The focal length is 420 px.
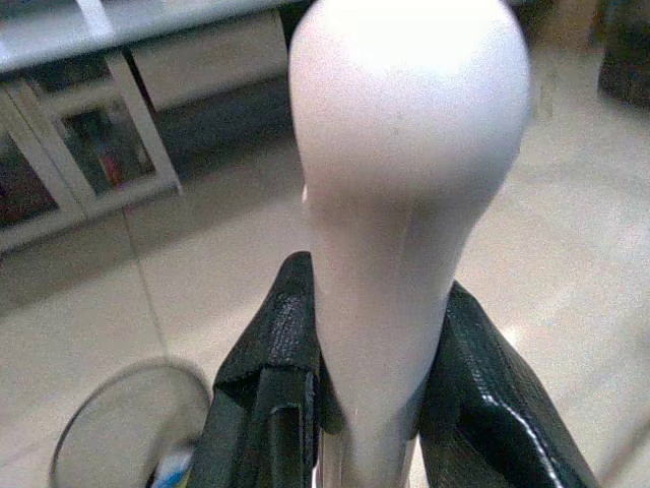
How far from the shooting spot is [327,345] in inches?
2.56

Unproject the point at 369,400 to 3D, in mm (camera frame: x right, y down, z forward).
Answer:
(6, 25, 66)

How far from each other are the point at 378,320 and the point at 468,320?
0.060 feet

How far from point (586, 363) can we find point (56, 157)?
4.964 ft

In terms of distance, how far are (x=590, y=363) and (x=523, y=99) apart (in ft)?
3.159

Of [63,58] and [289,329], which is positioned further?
[63,58]

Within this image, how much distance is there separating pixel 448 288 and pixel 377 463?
0.123 ft

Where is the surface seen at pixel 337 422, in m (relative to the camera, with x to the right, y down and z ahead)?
(0.001, 0.031, 0.071)

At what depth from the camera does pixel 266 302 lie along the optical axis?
0.069m

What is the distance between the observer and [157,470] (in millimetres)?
755

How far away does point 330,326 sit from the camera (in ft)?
0.207

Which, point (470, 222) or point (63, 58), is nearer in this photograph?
point (470, 222)

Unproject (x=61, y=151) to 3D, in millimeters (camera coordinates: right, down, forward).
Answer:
(-822, -282, 1269)

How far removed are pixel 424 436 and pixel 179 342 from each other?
1018 mm

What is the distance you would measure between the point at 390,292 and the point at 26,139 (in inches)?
58.67

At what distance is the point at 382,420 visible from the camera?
0.069 m

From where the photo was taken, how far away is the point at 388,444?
0.240 ft

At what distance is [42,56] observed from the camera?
72.1 centimetres

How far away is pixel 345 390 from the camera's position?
0.218 ft

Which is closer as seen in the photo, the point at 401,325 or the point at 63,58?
the point at 401,325

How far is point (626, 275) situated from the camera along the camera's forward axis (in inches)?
38.09
